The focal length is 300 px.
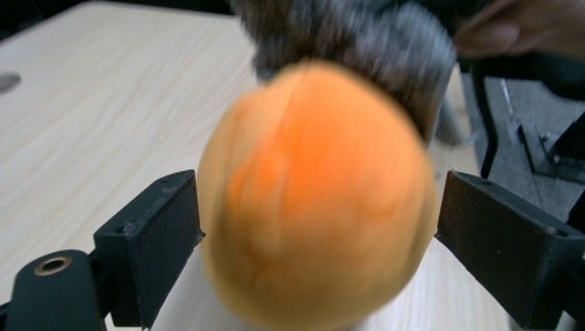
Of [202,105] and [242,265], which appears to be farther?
[202,105]

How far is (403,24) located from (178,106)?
25.2 cm

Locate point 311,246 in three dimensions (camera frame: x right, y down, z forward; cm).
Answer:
(0.6, 2.6, 9.7)

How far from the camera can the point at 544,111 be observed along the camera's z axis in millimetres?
1392

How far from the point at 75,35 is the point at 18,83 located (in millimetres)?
124

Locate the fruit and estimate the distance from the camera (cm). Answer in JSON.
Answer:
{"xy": [313, 200], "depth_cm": 9.5}

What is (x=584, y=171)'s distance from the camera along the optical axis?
1.134 metres

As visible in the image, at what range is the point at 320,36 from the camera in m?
0.130

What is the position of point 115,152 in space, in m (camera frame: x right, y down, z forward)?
(-0.160, -0.012, 0.268)

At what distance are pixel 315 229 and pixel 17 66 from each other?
0.462 m

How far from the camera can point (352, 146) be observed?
0.101m

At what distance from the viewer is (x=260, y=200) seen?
0.312 feet

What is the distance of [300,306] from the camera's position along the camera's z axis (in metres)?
0.105

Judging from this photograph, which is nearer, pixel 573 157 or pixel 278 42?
pixel 278 42

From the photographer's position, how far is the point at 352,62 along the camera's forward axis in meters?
0.131

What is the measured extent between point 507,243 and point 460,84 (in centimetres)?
32.9

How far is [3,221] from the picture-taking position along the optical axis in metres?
0.220

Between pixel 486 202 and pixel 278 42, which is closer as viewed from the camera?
pixel 486 202
